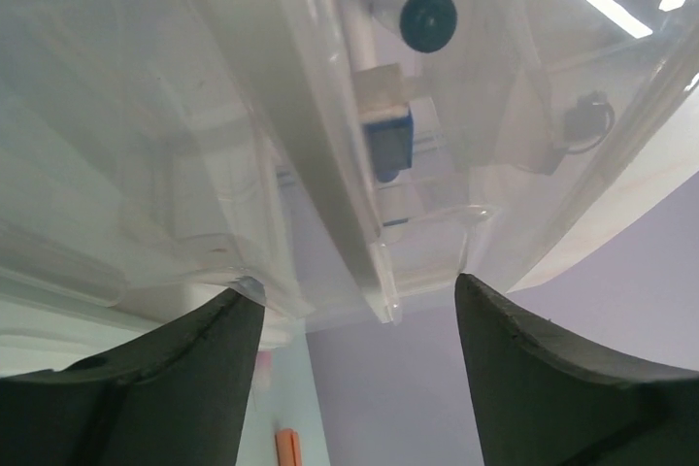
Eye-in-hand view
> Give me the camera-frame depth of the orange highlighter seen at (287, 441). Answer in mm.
394
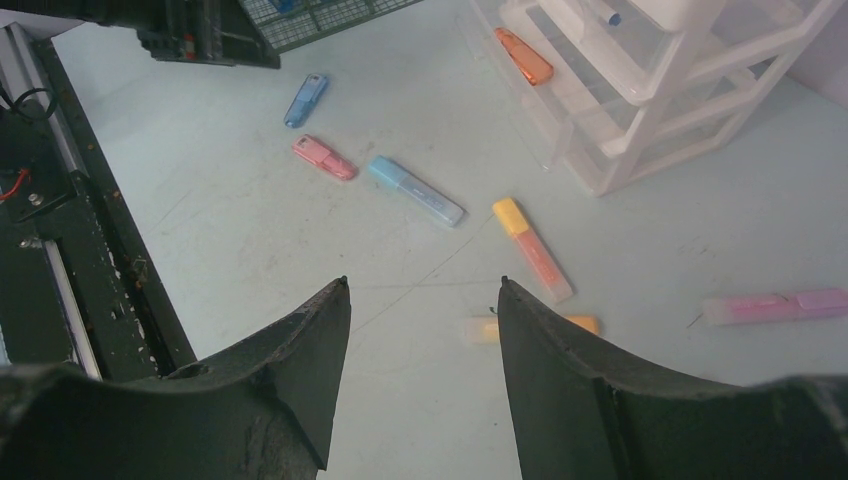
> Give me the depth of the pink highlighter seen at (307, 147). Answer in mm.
494
